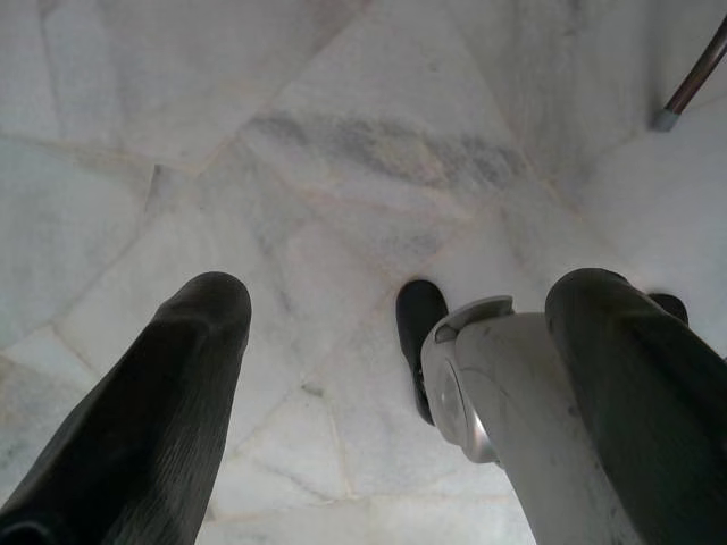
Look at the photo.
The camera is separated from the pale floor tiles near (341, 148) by 59.4 cm.
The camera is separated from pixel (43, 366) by 60.4 cm.
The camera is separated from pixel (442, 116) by 59.1 cm.
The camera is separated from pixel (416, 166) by 59.1 cm.
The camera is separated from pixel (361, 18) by 59.3 cm.
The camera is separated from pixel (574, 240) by 58.3 cm.
